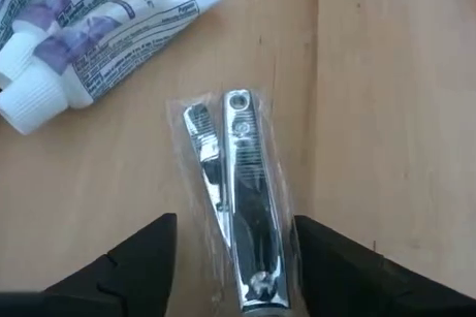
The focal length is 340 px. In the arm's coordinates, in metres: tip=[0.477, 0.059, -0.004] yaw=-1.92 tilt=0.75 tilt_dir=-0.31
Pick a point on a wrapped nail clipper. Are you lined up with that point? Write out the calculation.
Wrapped nail clipper: pixel (238, 224)
Where the gripper would land if it went straight down: (241, 226)
Gap right in the image ≈ -0.001 m
Gap up in the image ≈ 0.000 m
Image right, in the arm's axes = (cos(yaw), sin(yaw)) = (cos(-1.92), sin(-1.92)) = (-0.342, -0.940)
Image up, in the arm's axes = (-sin(yaw), cos(yaw)) = (0.940, -0.342)
Move = gap right × image right + gap up × image up = -0.001 × (-0.342, -0.940) + 0.000 × (0.940, -0.342) = (0.000, 0.001) m
Goal = tip + move = (0.477, 0.059) + (0.000, 0.001) = (0.477, 0.060) m
Length of the move = √(0.000² + 0.001²) = 0.001 m
Lined up (within 0.02 m)? 0.001 < 0.02, so yes
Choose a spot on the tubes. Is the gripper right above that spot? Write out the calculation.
Tubes: pixel (78, 37)
Where the gripper would land if it went straight down: (241, 226)
Gap right in the image ≈ -0.053 m
Gap up in the image ≈ 0.058 m
Image right, in the arm's axes = (cos(yaw), sin(yaw)) = (cos(-1.92), sin(-1.92)) = (-0.342, -0.940)
Image up, in the arm's axes = (-sin(yaw), cos(yaw)) = (0.940, -0.342)
Move = gap right × image right + gap up × image up = -0.053 × (-0.342, -0.940) + 0.058 × (0.940, -0.342) = (0.073, 0.030) m
Goal = tip + move = (0.477, 0.059) + (0.073, 0.030) = (0.550, 0.089) m
Length of the move = √(0.073² + 0.030²) = 0.079 m
Lined up (within 0.02 m)? 0.079 ≥ 0.02, so no
